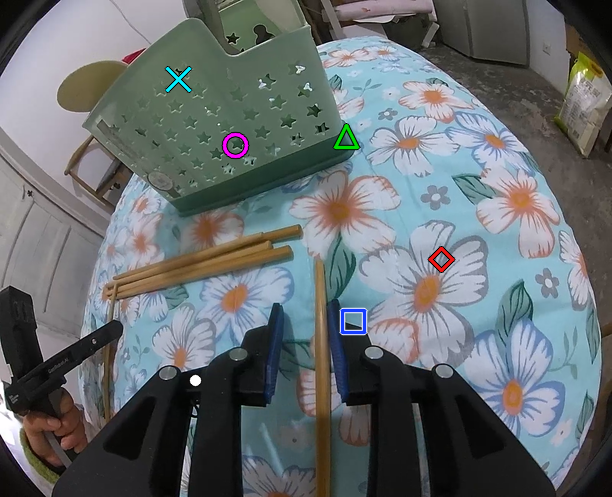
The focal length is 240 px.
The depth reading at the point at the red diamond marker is 105 millimetres.
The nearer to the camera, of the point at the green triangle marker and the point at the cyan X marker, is the point at the cyan X marker.
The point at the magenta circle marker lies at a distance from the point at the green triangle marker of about 82 millimetres.
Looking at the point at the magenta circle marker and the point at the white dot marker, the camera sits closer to the point at the white dot marker.
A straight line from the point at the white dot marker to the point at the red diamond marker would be 122 millimetres long.
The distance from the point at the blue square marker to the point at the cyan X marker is 165 millimetres.
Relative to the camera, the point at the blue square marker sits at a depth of 111 millimetres.
